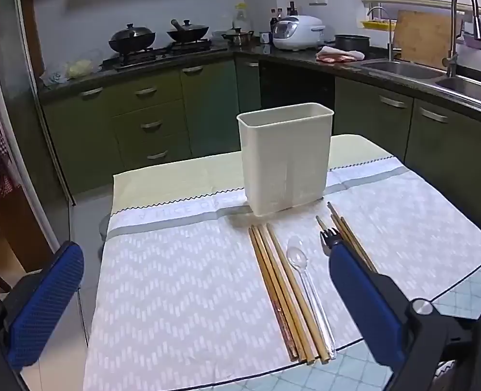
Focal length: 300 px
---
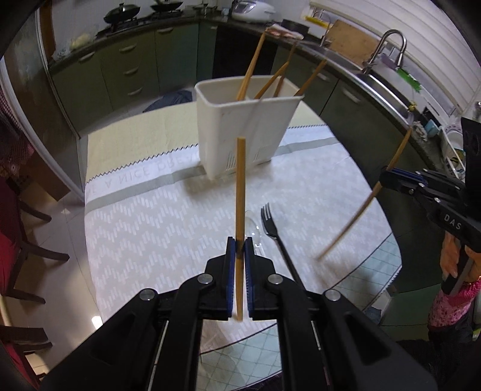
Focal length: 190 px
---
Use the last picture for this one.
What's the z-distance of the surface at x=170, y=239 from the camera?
Maybe 259 mm.
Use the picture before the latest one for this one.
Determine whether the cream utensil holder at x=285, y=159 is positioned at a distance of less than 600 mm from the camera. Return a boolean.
True
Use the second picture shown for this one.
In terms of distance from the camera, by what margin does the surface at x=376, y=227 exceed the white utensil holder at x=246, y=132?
Something like 85 mm.
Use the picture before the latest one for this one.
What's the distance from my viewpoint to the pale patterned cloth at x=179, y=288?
Somewhere near 367 mm.
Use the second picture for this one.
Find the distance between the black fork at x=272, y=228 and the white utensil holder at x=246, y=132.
Straight line: 152 mm.
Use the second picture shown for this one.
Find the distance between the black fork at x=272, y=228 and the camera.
Estimated at 287 mm.
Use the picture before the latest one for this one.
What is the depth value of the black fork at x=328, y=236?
Somewhere near 425 mm.
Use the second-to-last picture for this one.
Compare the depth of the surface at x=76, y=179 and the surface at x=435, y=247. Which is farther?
The farther one is the surface at x=76, y=179.
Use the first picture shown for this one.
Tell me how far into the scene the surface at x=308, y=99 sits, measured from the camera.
1377 mm.
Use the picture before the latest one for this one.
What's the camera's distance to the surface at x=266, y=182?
Maybe 448 mm.
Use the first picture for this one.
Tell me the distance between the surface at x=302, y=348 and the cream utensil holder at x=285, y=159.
The distance is about 266 mm.
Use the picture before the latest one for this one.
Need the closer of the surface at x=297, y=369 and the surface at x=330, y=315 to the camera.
The surface at x=297, y=369, by the look of it.
